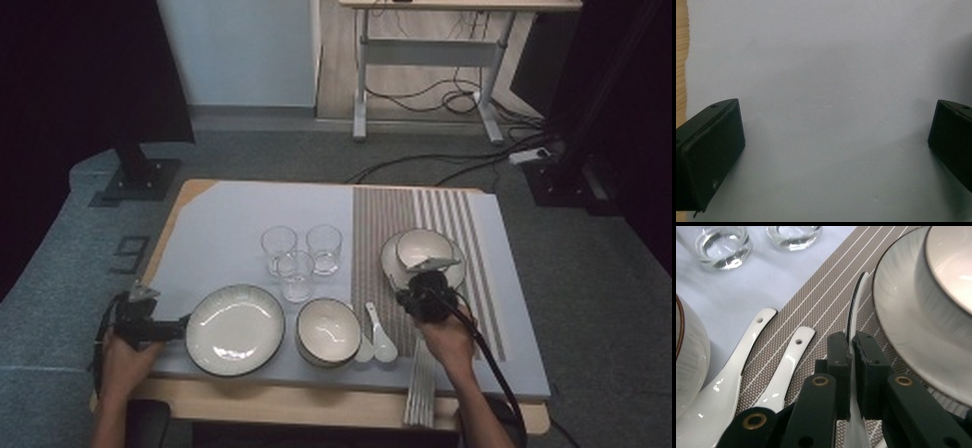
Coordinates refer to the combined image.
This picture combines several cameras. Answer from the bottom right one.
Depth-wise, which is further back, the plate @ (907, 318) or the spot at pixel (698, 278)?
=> the spot at pixel (698, 278)
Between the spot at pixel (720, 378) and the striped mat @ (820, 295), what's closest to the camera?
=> the spot at pixel (720, 378)
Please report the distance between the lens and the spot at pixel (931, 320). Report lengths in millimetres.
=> roughly 133 millimetres
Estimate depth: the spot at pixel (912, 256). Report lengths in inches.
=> roughly 7.6 inches
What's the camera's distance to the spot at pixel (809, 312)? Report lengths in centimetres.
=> roughly 19.4 centimetres
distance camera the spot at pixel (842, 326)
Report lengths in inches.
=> roughly 7.3 inches
